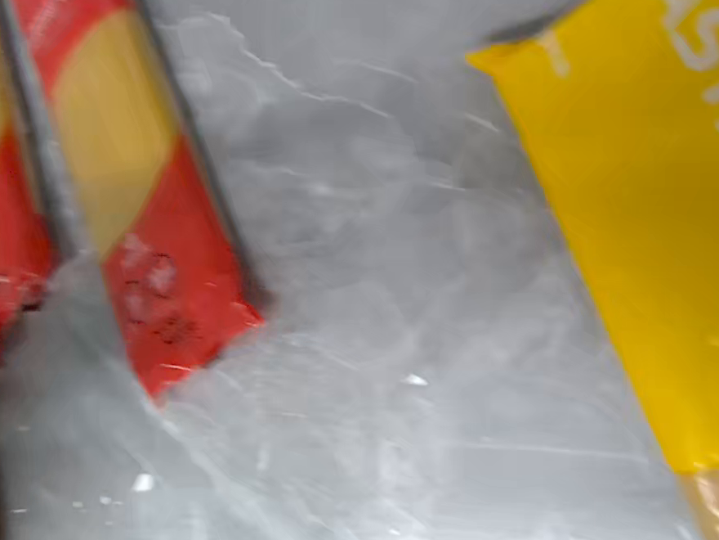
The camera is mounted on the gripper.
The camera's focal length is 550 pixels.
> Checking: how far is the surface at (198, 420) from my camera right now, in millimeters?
around 286 millimeters
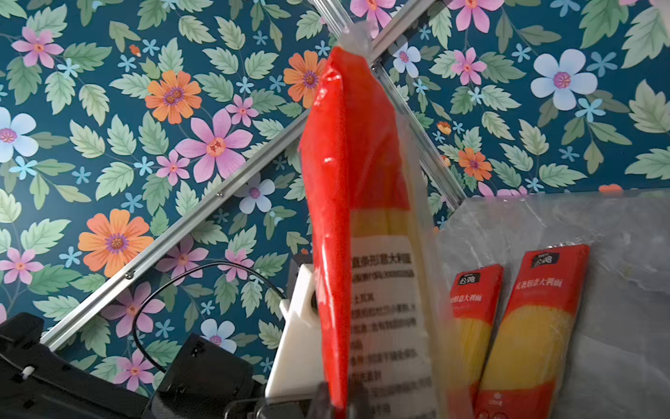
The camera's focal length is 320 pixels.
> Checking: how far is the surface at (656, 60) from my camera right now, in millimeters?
around 375 millimeters
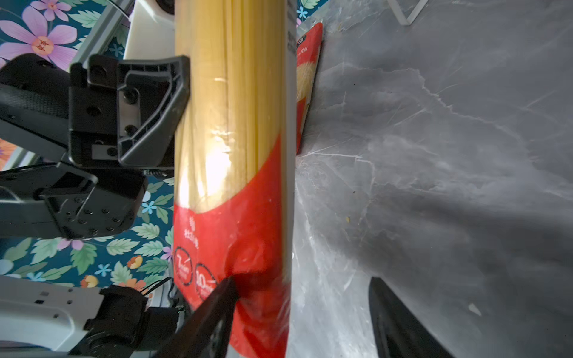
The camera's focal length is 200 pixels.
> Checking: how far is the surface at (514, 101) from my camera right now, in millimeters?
around 141 millimeters
